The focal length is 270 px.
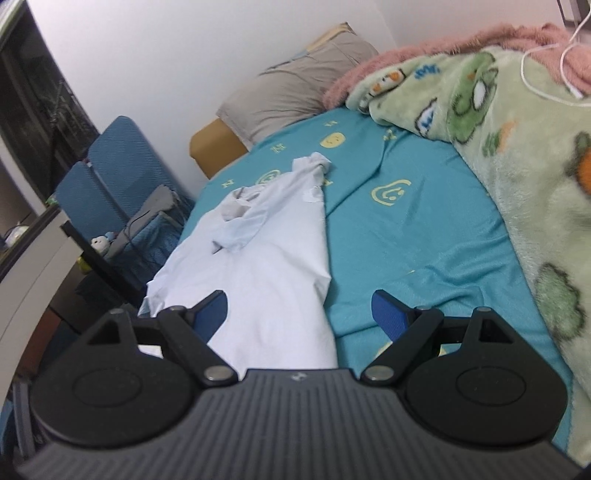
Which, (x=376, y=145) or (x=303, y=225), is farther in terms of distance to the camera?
(x=376, y=145)

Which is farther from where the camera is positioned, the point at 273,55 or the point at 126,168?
the point at 126,168

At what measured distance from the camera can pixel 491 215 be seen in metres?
0.290

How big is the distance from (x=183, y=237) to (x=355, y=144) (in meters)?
0.551

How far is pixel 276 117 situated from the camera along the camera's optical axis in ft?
3.192

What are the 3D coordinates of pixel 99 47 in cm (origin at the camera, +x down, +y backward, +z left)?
(-95.0, -88.5, 104.4)

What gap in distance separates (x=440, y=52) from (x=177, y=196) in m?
1.225

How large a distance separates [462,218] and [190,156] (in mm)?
1284

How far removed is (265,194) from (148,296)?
350 millimetres

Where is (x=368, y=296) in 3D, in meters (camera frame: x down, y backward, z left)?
(0.074, -0.295, -0.075)

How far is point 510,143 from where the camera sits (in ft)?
0.706

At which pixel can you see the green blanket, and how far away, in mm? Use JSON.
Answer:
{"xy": [517, 154], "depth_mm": 202}

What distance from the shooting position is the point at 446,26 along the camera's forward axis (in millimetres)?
635

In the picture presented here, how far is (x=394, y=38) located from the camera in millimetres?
1024

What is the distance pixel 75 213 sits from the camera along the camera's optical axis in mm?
1256

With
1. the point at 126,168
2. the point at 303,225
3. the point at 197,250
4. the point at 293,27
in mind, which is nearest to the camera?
the point at 303,225

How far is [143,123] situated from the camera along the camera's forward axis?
3.833ft

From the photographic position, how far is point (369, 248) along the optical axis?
1.213 ft
